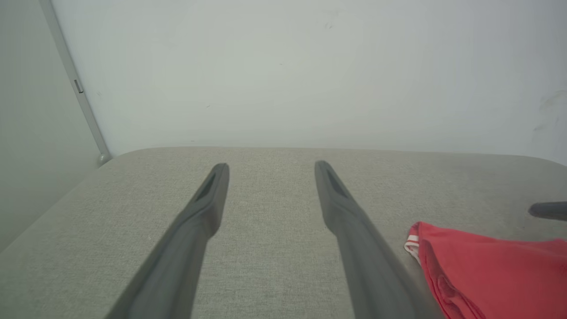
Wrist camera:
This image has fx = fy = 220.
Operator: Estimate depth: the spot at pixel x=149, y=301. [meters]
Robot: It's about 0.051 meters away.
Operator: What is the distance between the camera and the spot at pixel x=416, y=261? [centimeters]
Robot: 24.8 centimeters, roughly.
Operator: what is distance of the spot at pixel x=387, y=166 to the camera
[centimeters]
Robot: I'd estimate 42.7 centimeters.
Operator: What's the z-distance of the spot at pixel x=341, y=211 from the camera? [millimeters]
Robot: It's roughly 75 millimeters from the lens.
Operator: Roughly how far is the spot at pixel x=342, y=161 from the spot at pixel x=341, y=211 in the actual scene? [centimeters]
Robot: About 37.9 centimeters.
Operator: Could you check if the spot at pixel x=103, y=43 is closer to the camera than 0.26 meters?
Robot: No.
